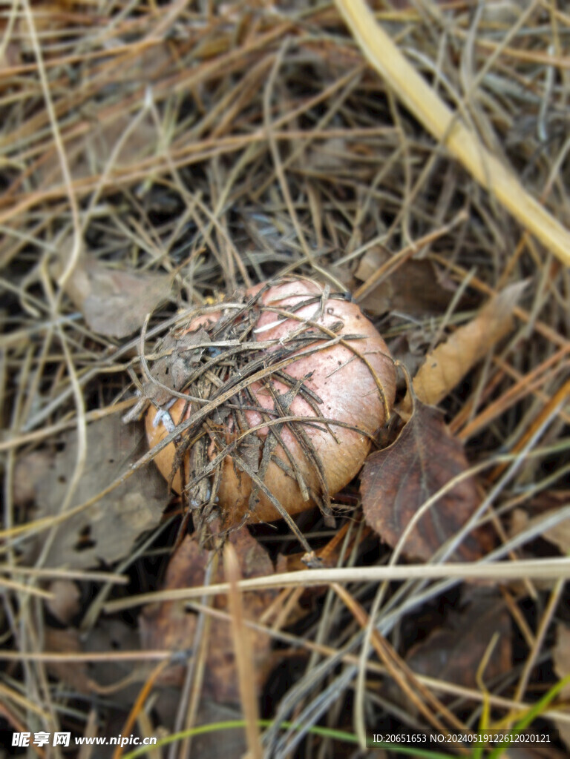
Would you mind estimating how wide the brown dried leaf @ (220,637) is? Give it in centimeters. Looks like 3.2 centimeters.
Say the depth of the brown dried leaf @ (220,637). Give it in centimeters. It's about 20.1 centimeters away.
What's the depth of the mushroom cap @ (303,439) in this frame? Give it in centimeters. Close to 14.2 centimeters.
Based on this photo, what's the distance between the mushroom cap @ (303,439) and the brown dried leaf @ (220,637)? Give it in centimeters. About 8.8 centimeters.
